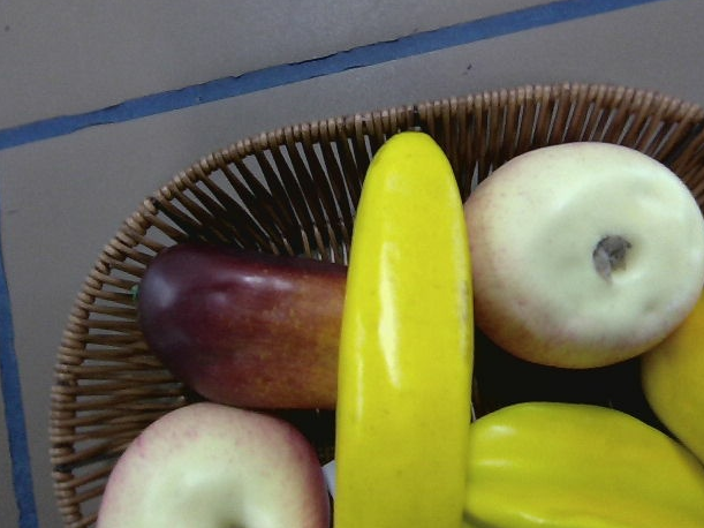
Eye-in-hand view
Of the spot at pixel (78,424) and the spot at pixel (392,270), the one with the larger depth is the spot at pixel (78,424).
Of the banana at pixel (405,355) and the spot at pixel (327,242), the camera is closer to the banana at pixel (405,355).
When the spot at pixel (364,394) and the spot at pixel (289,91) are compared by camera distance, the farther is the spot at pixel (289,91).
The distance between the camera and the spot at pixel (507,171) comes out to 179 millimetres.
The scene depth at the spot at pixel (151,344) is 195 millimetres.
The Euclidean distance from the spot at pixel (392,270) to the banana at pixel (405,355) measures 24 millimetres.
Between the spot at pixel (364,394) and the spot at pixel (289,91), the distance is 164 millimetres.
